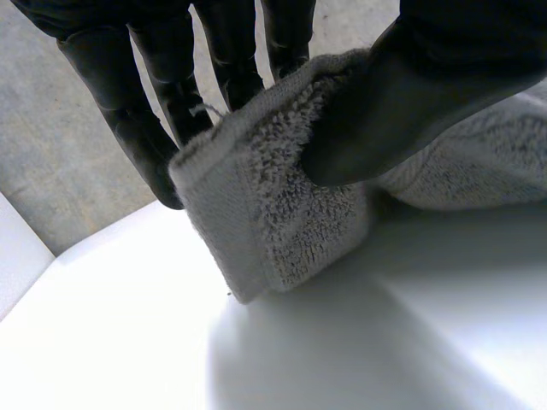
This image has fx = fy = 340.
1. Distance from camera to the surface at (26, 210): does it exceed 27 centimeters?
Yes.
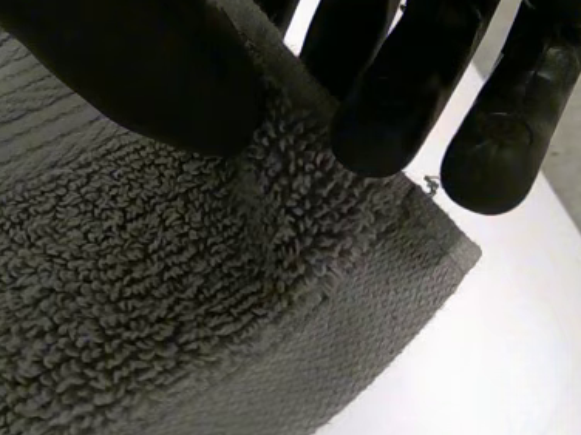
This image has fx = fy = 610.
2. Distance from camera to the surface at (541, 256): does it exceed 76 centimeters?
No.
